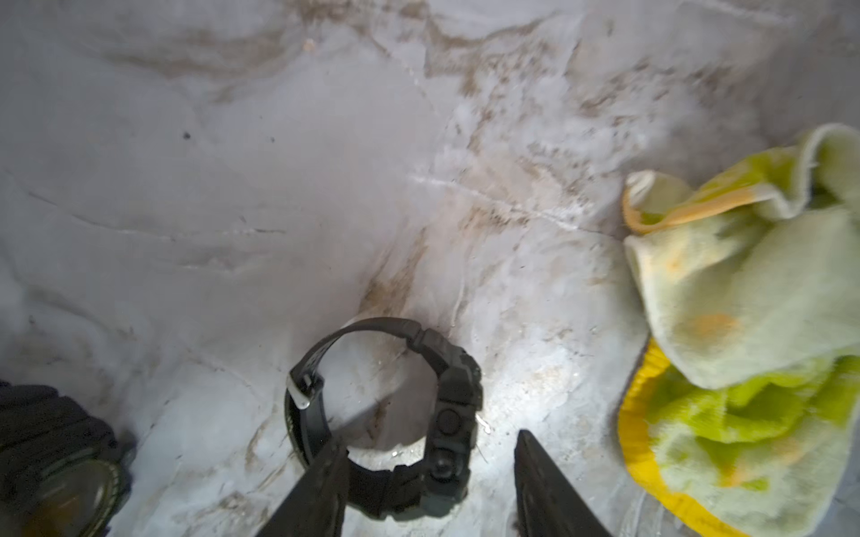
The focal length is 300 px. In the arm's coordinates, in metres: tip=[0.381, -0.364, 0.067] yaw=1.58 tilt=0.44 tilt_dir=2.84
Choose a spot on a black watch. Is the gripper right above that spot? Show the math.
Black watch: at (449, 418)
Going straight down, the gripper lands at: (423, 443)
Gap right in the picture ≈ 0.009 m
Gap up in the picture ≈ 0.007 m
Picture right, in the arm's axes = (cos(yaw), sin(yaw)) = (cos(1.58), sin(1.58)) = (-0.009, 1.000)
Picture up, in the arm's axes = (-sin(yaw), cos(yaw)) = (-1.000, -0.009)
Move = gap right * picture right + gap up * picture up = 0.009 * (-0.009, 1.000) + 0.007 * (-1.000, -0.009) = (-0.007, 0.009) m
New position = tip + move = (0.381, -0.364) + (-0.007, 0.009) = (0.374, -0.355) m
Length of the move = sqrt((-0.007)^2 + 0.009^2) = 0.011 m
Lined up (within 0.02 m)? 0.011 < 0.02, so yes
